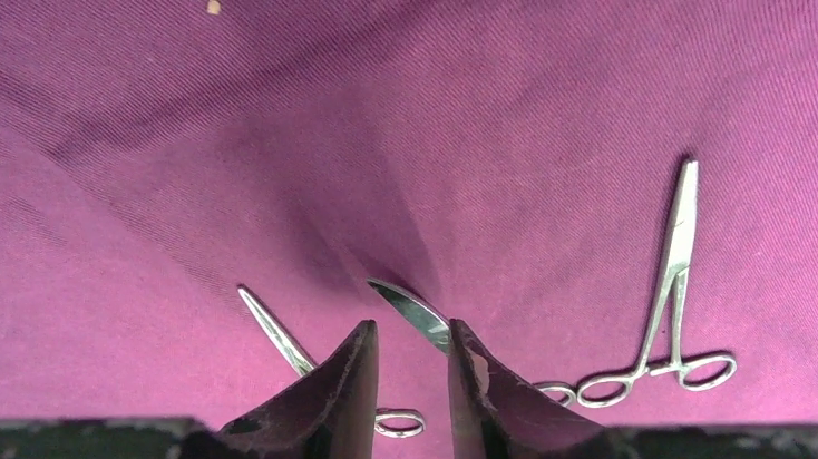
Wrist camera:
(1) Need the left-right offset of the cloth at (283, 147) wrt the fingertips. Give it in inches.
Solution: 1 inch left
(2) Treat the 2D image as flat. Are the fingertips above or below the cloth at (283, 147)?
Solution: below
